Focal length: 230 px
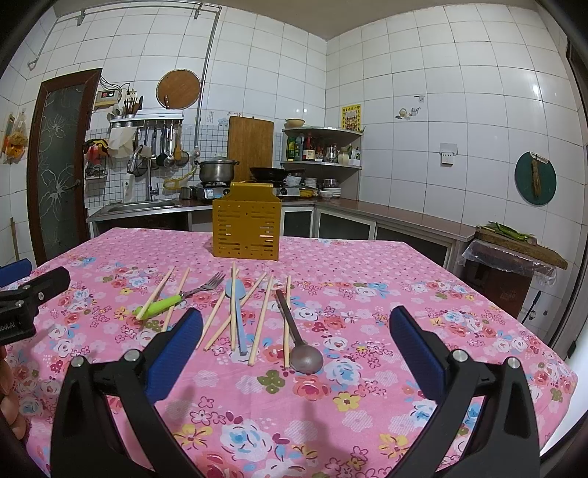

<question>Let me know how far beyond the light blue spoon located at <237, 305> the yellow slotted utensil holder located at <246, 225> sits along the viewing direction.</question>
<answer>roughly 0.178 m</answer>
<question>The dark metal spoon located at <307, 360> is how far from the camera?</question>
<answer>roughly 0.219 m</answer>
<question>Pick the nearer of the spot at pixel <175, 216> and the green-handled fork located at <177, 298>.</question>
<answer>the green-handled fork located at <177, 298></answer>
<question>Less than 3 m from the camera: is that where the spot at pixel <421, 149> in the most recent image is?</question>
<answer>yep</answer>
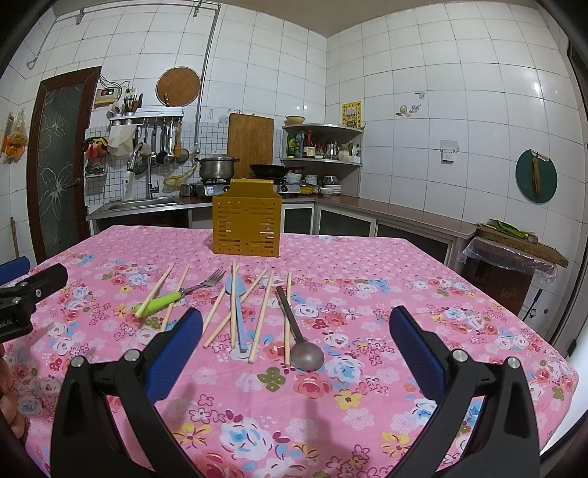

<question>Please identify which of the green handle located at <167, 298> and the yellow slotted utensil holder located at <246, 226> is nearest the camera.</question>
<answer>the green handle</answer>
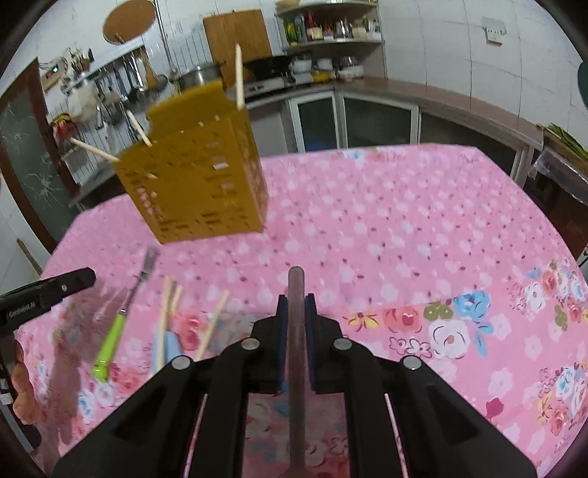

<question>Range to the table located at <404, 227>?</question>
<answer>roughly 0.218 m</answer>
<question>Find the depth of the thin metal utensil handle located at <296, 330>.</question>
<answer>roughly 0.113 m</answer>
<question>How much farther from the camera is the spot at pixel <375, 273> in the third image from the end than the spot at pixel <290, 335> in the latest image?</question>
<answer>0.361 m</answer>
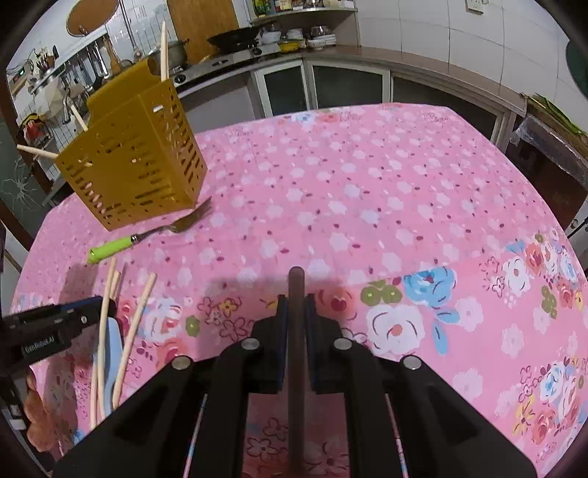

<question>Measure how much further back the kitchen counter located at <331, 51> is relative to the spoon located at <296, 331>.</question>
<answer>roughly 0.752 m</answer>
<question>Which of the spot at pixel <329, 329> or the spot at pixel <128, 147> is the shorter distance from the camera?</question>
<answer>the spot at pixel <329, 329></answer>
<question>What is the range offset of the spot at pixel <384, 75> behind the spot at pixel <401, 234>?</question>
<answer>roughly 0.524 m</answer>
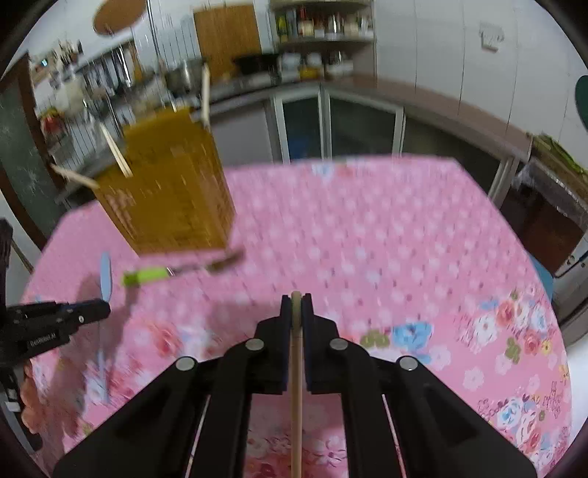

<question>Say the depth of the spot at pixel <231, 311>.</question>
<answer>roughly 0.206 m</answer>
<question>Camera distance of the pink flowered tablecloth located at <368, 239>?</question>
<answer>roughly 0.252 m</answer>
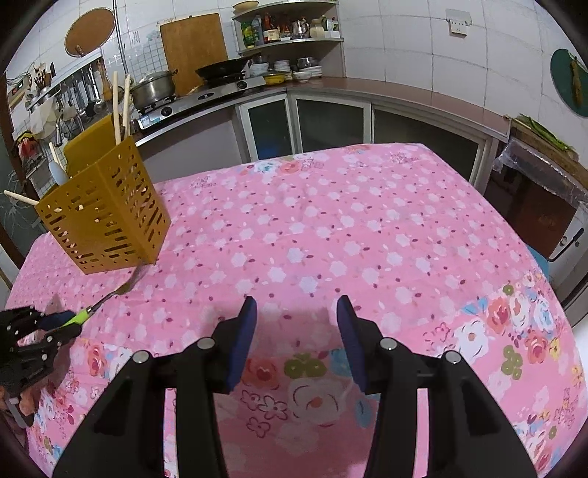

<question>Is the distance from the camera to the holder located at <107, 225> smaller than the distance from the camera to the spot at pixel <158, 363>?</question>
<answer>nope</answer>
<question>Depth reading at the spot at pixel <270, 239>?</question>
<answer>roughly 0.220 m</answer>
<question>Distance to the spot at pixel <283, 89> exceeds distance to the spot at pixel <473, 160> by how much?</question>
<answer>roughly 0.489 m</answer>
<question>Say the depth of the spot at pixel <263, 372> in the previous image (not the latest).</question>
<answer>roughly 0.067 m</answer>
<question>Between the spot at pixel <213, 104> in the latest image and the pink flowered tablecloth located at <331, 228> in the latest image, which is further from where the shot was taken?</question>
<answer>the spot at pixel <213, 104> in the latest image</answer>
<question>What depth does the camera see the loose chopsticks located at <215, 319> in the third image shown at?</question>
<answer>roughly 0.177 m</answer>
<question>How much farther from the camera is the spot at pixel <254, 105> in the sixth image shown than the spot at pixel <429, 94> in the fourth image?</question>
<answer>0.393 m</answer>
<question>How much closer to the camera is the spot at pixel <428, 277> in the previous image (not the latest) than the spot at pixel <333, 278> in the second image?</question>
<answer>0.210 m</answer>
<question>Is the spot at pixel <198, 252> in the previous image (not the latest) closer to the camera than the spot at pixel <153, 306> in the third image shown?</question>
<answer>nope</answer>
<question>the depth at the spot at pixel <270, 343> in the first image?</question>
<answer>roughly 0.246 m</answer>
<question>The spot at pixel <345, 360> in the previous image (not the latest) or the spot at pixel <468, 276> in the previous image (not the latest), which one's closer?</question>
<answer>the spot at pixel <345, 360> in the previous image (not the latest)</answer>
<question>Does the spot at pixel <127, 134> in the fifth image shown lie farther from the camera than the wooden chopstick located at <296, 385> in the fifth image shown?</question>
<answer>yep</answer>
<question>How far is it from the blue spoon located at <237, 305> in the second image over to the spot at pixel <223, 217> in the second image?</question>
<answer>roughly 0.241 m</answer>
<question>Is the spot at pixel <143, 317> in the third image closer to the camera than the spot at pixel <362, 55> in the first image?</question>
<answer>yep</answer>
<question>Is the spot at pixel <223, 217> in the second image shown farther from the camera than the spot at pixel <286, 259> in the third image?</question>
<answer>yep</answer>
